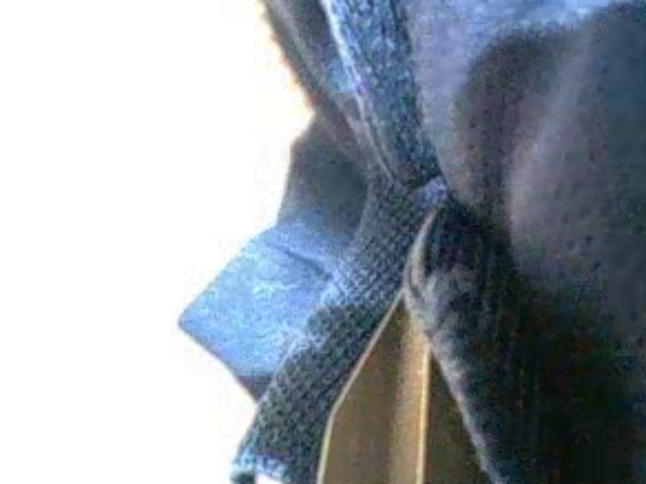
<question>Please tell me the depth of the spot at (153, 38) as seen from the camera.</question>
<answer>15.4cm</answer>
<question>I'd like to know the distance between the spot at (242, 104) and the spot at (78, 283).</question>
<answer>3.9cm</answer>
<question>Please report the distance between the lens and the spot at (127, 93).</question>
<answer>15.4cm</answer>
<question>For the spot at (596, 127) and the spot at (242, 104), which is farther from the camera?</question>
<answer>The spot at (242, 104)</answer>
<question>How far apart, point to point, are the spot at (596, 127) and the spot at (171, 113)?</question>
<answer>9.3cm</answer>
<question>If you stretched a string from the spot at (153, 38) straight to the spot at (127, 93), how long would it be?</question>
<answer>1.1cm</answer>
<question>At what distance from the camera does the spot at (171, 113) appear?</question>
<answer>15.1cm</answer>
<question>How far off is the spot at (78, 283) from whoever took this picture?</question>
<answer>15.2cm</answer>
